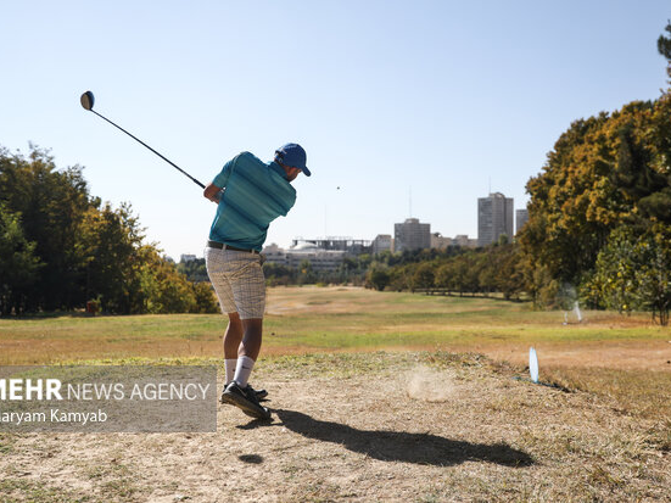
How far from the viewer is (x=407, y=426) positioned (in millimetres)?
5201

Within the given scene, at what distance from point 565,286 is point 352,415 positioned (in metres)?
48.9

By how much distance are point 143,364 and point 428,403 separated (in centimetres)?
466

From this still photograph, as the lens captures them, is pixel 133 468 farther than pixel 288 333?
No

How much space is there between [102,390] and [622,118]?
39846 mm

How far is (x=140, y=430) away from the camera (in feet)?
16.4

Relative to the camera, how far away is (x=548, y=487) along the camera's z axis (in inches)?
150

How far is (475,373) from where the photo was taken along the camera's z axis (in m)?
7.96

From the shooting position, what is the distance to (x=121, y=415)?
17.9ft

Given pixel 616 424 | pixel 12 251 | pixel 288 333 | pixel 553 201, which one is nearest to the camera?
pixel 616 424

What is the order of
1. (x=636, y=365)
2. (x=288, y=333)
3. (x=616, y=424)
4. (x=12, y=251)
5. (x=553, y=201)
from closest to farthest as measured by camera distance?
(x=616, y=424), (x=636, y=365), (x=288, y=333), (x=12, y=251), (x=553, y=201)

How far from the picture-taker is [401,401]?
20.5 feet

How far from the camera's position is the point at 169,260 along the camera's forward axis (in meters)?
66.0

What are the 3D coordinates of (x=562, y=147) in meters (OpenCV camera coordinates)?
(19.47, -8.90, 50.99)

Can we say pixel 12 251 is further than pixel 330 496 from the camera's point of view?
Yes

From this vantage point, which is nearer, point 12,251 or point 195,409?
point 195,409

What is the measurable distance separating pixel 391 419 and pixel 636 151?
24.2m

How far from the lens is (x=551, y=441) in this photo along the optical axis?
15.6ft

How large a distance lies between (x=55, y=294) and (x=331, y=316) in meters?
20.3

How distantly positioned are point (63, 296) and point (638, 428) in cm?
4389

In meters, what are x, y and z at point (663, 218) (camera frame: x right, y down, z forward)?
(12.41, -1.25, 22.55)

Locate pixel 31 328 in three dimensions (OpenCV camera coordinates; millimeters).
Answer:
(-10976, 2766, 20989)

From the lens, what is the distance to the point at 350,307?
78.9 m
